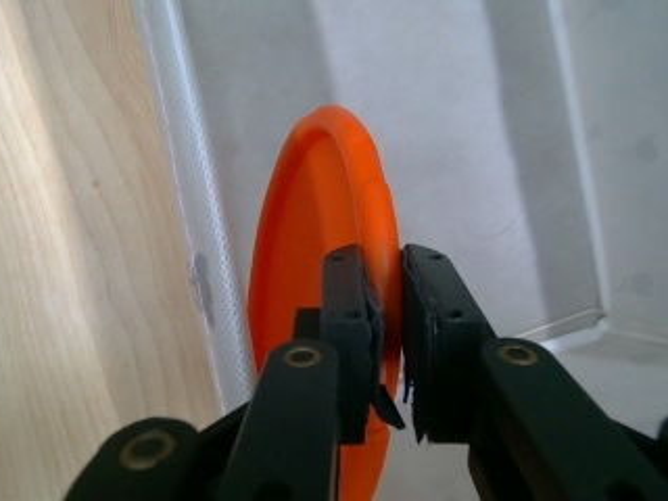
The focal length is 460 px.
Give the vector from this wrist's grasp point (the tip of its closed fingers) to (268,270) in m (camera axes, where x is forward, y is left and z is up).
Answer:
(0.122, 0.045, -0.004)

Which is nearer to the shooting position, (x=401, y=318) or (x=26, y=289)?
(x=401, y=318)

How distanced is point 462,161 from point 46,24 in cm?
27.3

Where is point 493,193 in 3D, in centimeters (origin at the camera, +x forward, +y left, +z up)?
(32.4, -11.5, 4.1)

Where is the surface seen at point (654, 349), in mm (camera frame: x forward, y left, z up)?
(288, -209, -65)

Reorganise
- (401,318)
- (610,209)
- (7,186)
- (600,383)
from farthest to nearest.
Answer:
(610,209) > (600,383) > (7,186) > (401,318)

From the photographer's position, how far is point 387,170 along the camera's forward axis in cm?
31.1

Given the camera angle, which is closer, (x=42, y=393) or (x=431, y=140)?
(x=42, y=393)

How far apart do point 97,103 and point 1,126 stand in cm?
5.3

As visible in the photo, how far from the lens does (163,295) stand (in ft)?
0.919

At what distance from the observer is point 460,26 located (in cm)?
31.8

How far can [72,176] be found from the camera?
10.61 inches

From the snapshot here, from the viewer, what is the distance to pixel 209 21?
288 millimetres

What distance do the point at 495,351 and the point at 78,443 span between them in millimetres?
285

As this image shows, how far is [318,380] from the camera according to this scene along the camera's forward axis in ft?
0.215

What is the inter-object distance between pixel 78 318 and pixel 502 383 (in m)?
0.272

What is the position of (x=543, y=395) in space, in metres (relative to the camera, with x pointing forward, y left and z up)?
(0.060, -0.028, -0.020)

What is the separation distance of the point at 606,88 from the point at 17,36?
37.4 cm

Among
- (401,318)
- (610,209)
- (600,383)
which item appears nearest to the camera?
(401,318)

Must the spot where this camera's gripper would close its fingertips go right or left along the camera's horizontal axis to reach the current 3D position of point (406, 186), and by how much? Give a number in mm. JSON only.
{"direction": "right", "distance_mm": 39}

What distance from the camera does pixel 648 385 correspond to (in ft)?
0.861

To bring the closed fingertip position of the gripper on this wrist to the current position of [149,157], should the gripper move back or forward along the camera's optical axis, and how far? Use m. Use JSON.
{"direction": "forward", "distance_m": 0.166}

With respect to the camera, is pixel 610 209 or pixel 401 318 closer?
pixel 401 318

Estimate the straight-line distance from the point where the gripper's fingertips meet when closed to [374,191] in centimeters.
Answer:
2.4

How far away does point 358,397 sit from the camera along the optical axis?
7.9 cm

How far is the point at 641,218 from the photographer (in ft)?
0.987

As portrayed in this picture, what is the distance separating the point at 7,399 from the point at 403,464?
0.250 m
